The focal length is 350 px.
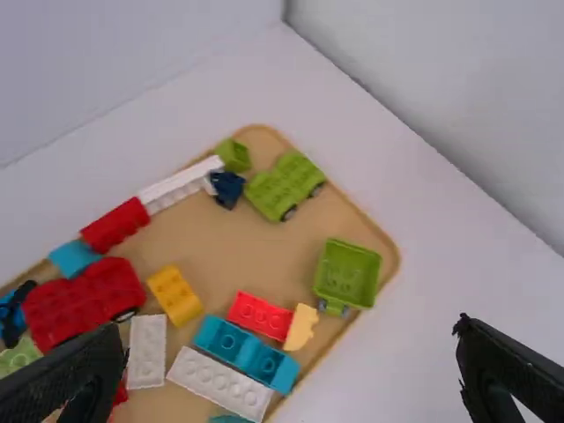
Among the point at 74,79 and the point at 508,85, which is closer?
the point at 74,79

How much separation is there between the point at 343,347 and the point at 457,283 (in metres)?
0.171

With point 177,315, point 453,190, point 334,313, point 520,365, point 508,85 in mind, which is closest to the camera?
point 520,365

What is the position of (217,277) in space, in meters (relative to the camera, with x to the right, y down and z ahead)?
(-0.079, 0.068, 0.376)

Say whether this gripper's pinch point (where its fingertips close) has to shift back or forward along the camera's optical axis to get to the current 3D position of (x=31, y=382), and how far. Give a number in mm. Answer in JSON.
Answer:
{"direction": "back", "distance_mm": 32}

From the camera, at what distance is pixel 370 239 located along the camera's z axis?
427mm

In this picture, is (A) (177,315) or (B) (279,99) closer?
(A) (177,315)

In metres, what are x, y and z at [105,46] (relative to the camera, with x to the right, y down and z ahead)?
(-0.204, -0.187, 0.377)

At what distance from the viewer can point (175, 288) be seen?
13.51 inches

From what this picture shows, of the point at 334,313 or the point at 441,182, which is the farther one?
the point at 441,182

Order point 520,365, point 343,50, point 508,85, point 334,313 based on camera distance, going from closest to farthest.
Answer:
point 520,365 → point 334,313 → point 508,85 → point 343,50

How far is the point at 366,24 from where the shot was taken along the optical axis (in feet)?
1.639

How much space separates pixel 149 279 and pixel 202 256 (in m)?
0.060

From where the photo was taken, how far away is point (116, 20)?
366mm

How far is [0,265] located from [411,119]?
0.562 m

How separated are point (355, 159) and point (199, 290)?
0.889 ft

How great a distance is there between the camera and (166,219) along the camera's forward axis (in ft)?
1.292

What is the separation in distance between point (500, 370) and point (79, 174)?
448 millimetres

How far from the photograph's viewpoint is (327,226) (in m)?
0.425

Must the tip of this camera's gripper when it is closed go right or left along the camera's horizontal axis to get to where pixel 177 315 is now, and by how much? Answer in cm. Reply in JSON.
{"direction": "left", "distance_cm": 11.0}

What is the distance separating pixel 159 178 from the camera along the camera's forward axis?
16.43 inches

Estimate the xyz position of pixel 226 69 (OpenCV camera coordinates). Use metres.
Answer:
(-0.094, -0.218, 0.512)

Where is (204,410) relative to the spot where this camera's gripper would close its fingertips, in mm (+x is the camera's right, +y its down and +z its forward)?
(-80, 149, 225)

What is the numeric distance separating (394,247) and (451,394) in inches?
6.68

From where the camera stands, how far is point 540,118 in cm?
41.1

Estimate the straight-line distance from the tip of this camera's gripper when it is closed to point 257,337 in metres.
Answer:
0.275

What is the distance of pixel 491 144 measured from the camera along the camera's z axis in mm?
474
